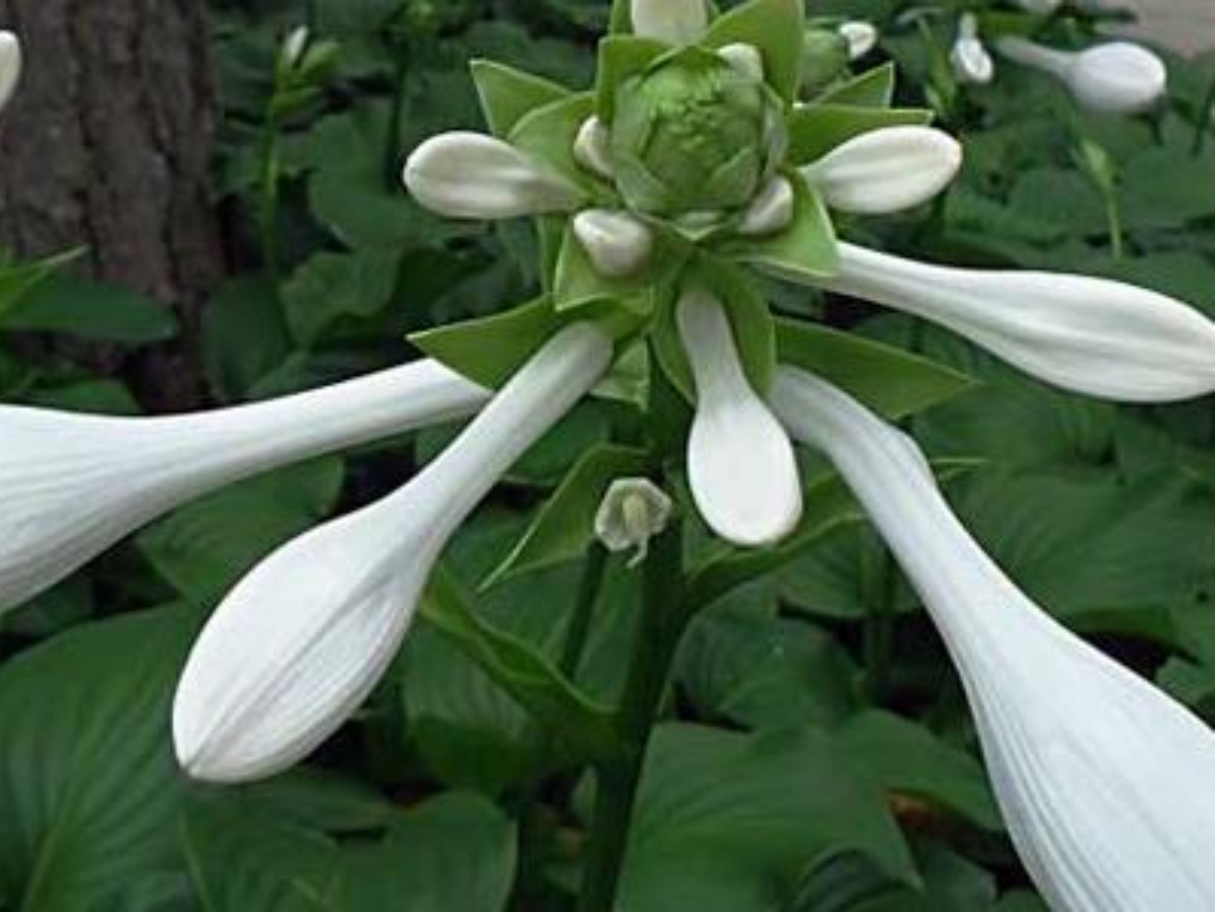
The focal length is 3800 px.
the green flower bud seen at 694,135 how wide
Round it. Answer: about 2 centimeters
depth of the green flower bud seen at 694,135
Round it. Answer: about 49 centimeters
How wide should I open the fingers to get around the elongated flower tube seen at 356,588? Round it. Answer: about 2 centimeters
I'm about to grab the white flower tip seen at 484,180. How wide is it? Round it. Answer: about 1 centimeter
